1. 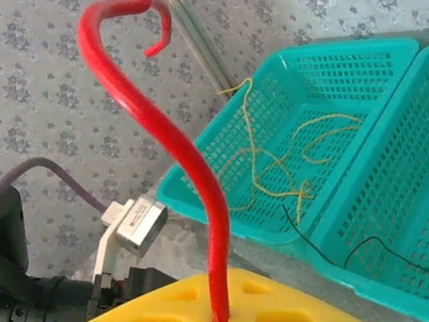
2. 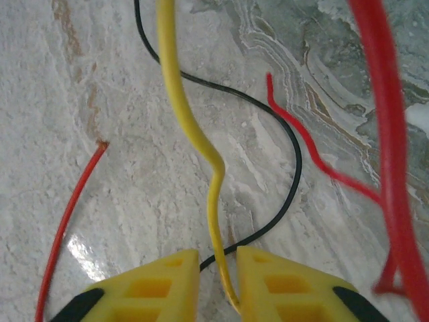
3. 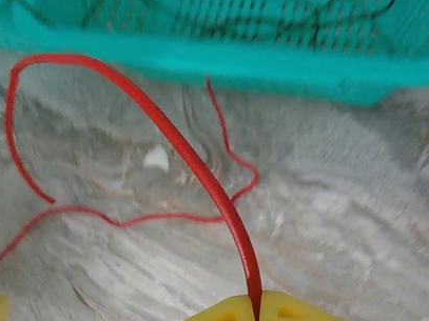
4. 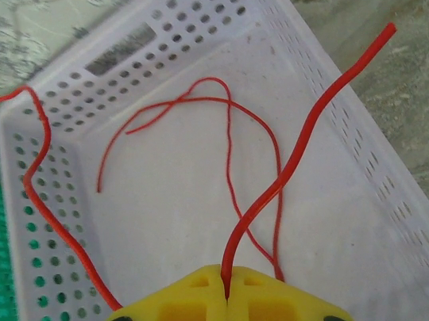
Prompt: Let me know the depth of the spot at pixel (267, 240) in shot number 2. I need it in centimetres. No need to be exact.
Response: 12cm

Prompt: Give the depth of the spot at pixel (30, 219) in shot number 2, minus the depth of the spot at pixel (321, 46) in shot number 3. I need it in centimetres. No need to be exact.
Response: -18cm

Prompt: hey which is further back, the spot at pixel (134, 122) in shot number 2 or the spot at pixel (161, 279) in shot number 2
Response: the spot at pixel (134, 122) in shot number 2

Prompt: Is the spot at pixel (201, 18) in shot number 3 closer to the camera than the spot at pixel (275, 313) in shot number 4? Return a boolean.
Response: false

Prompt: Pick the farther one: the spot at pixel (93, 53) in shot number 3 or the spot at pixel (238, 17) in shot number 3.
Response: the spot at pixel (238, 17) in shot number 3

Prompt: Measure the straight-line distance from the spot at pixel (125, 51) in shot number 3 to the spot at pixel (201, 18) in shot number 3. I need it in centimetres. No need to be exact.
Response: 14cm

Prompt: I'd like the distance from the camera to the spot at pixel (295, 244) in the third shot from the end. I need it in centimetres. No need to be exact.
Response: 12cm

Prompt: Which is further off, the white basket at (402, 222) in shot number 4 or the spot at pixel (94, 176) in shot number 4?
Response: the spot at pixel (94, 176) in shot number 4

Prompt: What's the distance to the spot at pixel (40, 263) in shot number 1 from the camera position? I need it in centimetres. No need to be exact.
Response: 76cm

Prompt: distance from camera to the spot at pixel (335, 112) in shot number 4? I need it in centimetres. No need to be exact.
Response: 20cm

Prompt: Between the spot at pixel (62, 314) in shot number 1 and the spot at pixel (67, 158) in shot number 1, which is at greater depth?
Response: the spot at pixel (67, 158) in shot number 1

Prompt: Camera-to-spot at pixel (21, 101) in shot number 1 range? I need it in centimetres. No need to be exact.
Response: 70cm

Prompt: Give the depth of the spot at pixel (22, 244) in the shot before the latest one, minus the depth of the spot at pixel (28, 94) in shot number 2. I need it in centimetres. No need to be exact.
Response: 18cm

